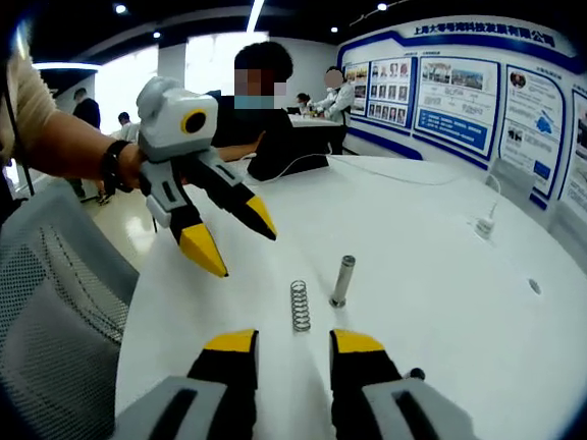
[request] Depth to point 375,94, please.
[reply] Around 289.5cm.
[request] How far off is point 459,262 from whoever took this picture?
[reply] Somewhere near 24.7cm.
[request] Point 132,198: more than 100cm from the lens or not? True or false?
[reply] True
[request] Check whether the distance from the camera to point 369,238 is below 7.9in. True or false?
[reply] False
